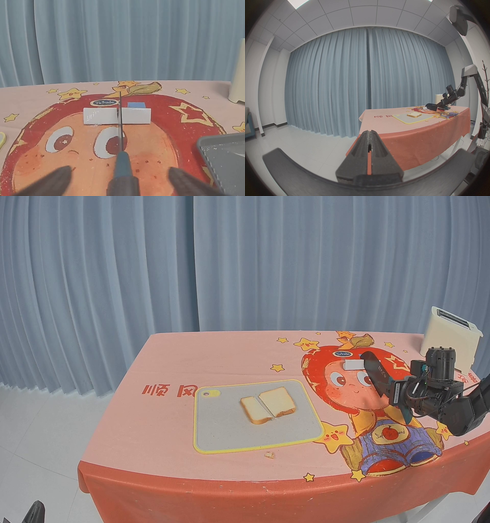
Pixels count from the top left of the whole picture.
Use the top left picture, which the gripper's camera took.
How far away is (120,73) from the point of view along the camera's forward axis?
2.876 ft

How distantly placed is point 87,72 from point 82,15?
0.374 metres

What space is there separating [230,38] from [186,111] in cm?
87.0

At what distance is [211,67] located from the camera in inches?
32.57

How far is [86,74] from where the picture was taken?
930 millimetres

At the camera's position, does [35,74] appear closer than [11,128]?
No

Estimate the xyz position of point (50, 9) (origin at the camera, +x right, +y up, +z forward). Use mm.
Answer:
(-459, 568, 721)

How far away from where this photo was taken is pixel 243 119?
0.722ft

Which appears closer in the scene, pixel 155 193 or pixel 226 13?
pixel 155 193

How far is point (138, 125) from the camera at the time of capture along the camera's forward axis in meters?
0.228

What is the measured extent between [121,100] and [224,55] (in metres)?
0.891

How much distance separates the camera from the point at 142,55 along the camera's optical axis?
82.0cm

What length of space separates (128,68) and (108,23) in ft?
0.982

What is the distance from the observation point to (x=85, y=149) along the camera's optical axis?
0.587ft

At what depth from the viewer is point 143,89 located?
0.370 meters

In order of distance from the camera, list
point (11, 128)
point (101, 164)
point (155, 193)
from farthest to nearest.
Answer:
point (11, 128) → point (101, 164) → point (155, 193)

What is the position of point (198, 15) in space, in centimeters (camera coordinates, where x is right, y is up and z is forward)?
(46.1, 50.7, 69.4)
